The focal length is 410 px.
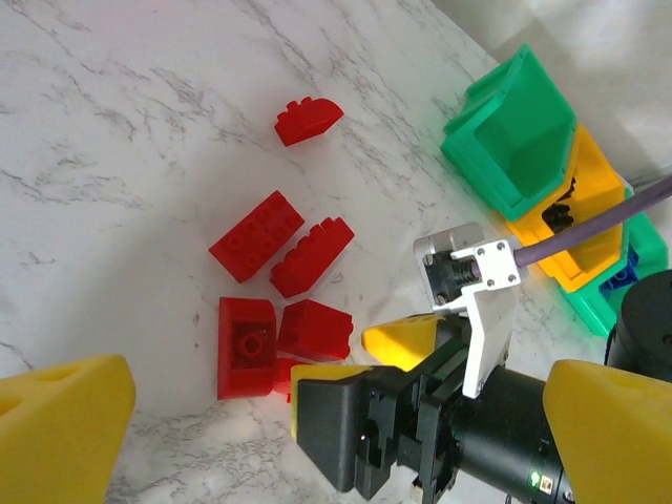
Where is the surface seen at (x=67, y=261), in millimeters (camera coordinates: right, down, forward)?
(-149, 7, 227)

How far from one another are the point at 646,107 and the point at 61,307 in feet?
2.764

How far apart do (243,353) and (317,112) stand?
0.191m

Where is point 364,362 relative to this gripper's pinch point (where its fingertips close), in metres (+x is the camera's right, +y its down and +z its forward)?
(0.023, 0.059, 0.229)

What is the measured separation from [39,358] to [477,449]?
0.726ft

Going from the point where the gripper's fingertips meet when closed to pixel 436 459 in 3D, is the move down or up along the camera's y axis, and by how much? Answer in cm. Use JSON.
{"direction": "down", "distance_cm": 6.3}

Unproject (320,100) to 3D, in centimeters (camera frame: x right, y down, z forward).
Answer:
(-1.1, -12.1, 33.0)

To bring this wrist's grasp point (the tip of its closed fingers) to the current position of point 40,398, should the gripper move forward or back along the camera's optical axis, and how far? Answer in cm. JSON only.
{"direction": "back", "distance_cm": 2.7}

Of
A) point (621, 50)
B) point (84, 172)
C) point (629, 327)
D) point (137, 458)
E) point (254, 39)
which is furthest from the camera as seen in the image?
point (621, 50)

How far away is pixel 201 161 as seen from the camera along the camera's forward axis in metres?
0.290

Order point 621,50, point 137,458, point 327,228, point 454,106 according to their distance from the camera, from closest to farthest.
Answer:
1. point 137,458
2. point 327,228
3. point 454,106
4. point 621,50

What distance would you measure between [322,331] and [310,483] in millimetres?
102

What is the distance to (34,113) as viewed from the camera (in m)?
0.238

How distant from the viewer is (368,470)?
0.623 ft

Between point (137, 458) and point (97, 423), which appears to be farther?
point (137, 458)

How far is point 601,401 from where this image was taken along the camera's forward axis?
80mm

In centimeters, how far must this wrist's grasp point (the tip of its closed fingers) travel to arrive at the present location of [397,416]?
10.0

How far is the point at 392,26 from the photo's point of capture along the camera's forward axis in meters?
0.473

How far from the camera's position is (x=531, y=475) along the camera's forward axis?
0.571ft

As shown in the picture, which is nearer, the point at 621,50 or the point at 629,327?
the point at 629,327

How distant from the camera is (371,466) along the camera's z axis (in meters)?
0.188

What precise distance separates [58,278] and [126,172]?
3.02 inches

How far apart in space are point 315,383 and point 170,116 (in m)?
0.210

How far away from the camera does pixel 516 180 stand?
0.491m

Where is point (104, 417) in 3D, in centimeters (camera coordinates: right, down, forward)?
(-4.6, 3.4, 8.2)

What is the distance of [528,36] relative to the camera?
1.935ft
